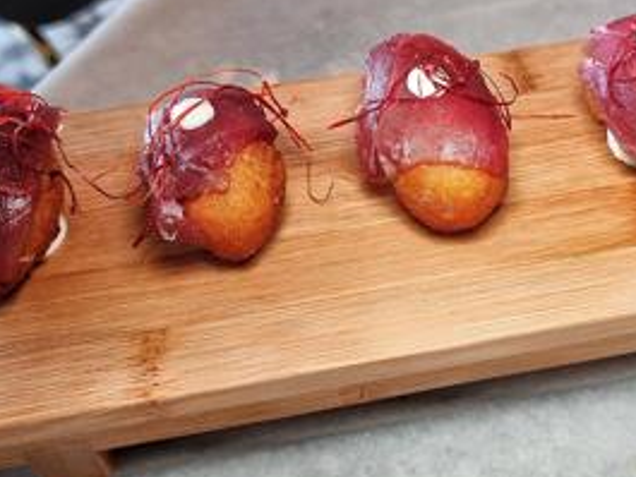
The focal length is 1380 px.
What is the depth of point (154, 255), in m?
0.383
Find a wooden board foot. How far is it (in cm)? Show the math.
Pixel: (70, 468)
Edge pixels: (27, 463), (109, 473)
Span in the image = √((109 − 27)² + (473 − 463)²) = 83 px
True span ≈ 2.1 cm
Depth = focal length × true span / span in the image = 1380 × 2.1 / 83 = 34.9 cm
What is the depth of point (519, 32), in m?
0.536
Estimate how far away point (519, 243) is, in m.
0.381
